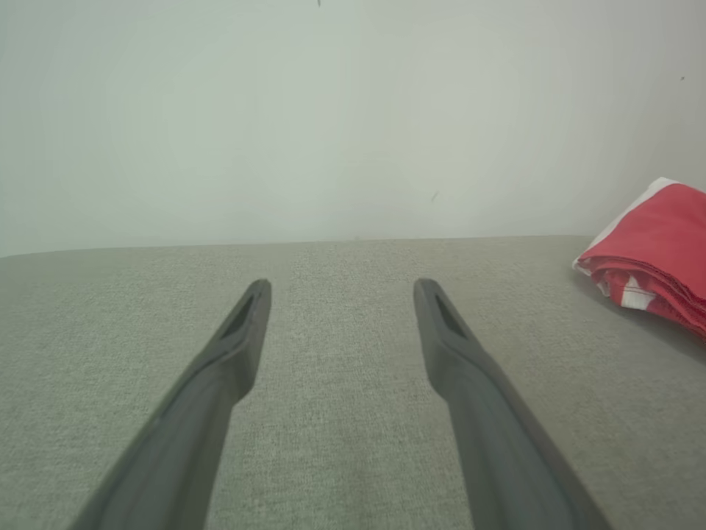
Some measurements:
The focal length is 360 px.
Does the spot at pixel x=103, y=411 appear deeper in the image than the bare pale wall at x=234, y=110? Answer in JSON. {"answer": false}
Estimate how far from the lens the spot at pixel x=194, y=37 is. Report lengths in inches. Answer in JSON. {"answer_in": 16.7}
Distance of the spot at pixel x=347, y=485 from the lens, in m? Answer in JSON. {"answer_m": 0.158}
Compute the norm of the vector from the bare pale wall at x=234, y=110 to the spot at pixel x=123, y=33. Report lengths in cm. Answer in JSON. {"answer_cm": 14.7}
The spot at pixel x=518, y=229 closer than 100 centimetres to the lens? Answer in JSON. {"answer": true}
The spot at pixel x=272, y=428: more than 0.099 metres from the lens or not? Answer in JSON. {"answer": true}
